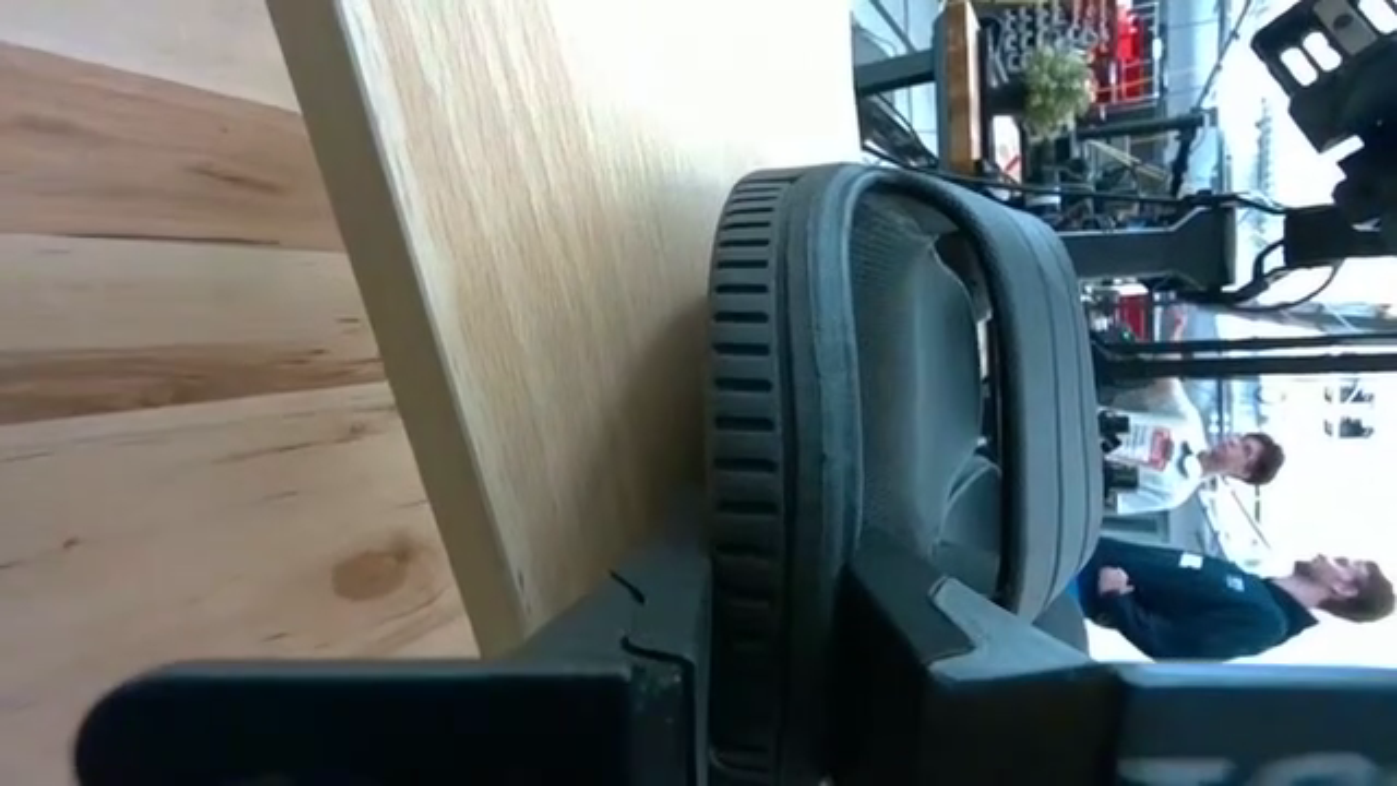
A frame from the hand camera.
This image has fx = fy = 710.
If the gripper always grabs whichever remaining object is closest to the camera, would it grab the succulent earlier than the black slide? Format: JSON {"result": "no"}
If a sonar at the camera pinged, whose echo would come back last, the black slide or the succulent? Format: JSON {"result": "the succulent"}
If paint floods the photo upward from the bottom, does the succulent stay clear of it longer than the black slide? Format: JSON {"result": "yes"}
If the photo were mistakenly rotated 180 degrees and then flipped left-to-right, which side of centre would the succulent be on, left or right? Format: JSON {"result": "right"}
